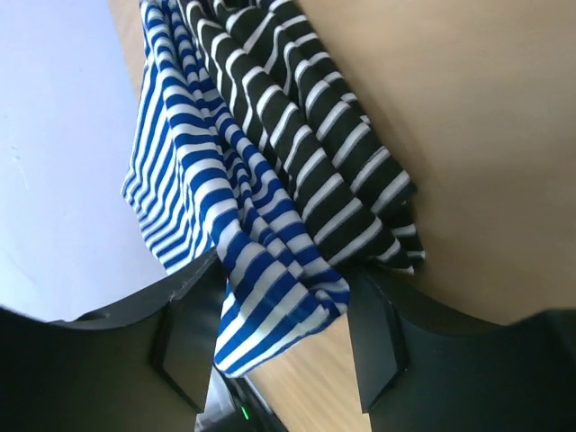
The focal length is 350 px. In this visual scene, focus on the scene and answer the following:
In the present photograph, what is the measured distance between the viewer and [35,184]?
19.60 inches

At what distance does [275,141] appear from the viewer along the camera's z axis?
129 mm

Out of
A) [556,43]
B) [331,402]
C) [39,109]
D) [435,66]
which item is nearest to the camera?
[556,43]

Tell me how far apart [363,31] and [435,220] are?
6.3 cm

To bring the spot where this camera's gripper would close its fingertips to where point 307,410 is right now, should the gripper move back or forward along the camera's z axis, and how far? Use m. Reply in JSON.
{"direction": "forward", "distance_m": 0.118}

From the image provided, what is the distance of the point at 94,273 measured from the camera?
562mm

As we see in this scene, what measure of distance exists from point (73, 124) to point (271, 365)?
0.44 meters

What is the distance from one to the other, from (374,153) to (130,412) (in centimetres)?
9.3

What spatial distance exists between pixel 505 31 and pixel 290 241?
0.279ft

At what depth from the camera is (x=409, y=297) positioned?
9.3 cm

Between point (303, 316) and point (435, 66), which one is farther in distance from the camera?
point (303, 316)

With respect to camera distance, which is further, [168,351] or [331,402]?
[331,402]

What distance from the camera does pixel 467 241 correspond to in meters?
0.10

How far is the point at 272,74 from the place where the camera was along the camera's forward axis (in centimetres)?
13.6

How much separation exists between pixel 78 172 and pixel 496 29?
0.57 meters

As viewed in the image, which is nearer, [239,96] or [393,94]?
[393,94]

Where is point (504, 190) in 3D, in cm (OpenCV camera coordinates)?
(5.3, -0.6, 8.6)

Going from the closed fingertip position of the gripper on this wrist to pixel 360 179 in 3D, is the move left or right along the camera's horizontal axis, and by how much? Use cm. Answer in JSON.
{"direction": "right", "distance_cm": 2.6}

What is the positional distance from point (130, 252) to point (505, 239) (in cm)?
58.9

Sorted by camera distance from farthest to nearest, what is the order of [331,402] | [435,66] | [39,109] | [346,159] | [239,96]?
[39,109] > [331,402] > [239,96] > [346,159] > [435,66]

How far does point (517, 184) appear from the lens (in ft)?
0.27

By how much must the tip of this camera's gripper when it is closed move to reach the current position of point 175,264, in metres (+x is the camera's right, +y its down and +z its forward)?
(-0.065, 0.011, 0.061)

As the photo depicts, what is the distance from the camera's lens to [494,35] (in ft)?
0.25

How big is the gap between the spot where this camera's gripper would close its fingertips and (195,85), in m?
0.09

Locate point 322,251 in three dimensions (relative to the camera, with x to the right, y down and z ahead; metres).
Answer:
(0.012, 0.013, 0.125)

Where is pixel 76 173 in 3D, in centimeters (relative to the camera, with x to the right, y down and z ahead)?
(-31.5, -6.3, 51.9)

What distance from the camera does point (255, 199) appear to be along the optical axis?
0.14m
